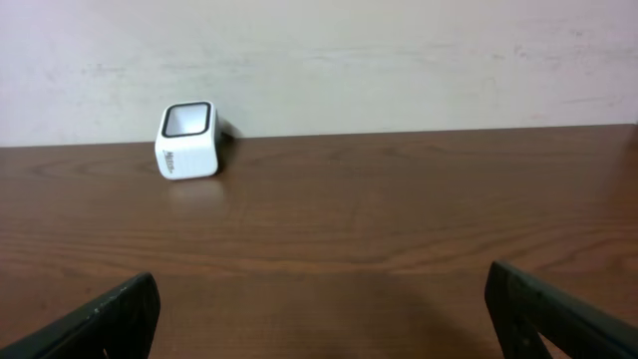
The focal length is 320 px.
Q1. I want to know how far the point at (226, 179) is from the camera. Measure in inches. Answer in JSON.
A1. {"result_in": 19}

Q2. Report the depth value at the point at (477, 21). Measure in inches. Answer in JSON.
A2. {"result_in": 20}

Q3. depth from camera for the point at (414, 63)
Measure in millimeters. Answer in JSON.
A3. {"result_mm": 548}

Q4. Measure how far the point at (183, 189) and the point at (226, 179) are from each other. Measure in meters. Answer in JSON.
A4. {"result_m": 0.06}

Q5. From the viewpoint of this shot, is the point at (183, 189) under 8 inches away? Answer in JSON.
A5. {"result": false}

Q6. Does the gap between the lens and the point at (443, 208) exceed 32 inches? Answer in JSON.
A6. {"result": false}

